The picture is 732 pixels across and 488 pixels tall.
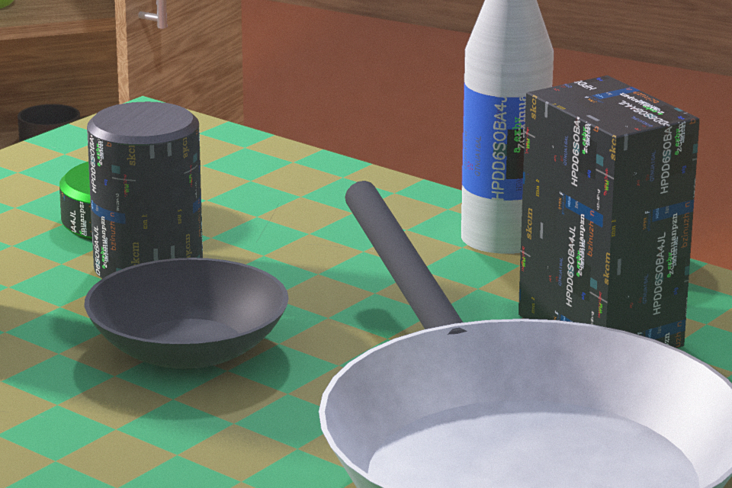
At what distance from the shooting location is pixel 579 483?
1249 mm

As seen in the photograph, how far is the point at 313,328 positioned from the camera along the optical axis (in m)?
1.440

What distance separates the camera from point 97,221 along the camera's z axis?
4.875 feet

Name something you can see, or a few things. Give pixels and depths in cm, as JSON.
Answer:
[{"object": "bowl", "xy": [186, 310], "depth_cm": 144.6}]

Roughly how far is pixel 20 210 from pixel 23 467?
0.382 m

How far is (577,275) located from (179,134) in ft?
0.909

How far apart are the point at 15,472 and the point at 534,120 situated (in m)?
0.389

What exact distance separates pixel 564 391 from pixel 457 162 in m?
2.301

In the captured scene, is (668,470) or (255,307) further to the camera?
(255,307)

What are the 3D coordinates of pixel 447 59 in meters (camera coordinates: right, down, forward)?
(0.149, -0.338, 4.101)

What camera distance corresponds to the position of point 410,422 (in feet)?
4.312

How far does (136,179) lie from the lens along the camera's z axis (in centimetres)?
145.6

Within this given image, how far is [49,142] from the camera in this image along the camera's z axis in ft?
5.723

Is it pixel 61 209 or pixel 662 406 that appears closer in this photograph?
pixel 662 406

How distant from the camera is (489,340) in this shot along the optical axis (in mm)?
1344

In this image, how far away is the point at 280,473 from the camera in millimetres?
1266

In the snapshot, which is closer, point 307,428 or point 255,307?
point 307,428

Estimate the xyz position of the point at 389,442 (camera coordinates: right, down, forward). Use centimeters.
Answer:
(1.3, 11.5, 129.2)
